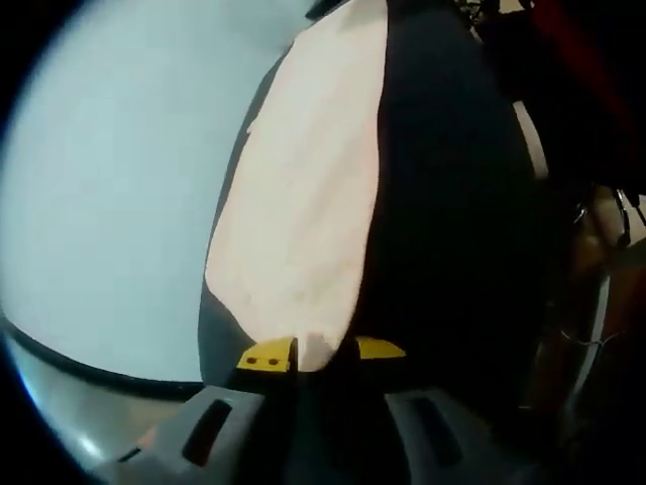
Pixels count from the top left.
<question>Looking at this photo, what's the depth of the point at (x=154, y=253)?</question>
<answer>47.4 cm</answer>
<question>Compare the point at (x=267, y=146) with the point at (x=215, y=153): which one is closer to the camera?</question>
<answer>the point at (x=267, y=146)</answer>
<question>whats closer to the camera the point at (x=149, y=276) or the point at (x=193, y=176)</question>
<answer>the point at (x=149, y=276)</answer>
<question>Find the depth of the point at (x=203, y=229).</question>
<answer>57.9 cm</answer>
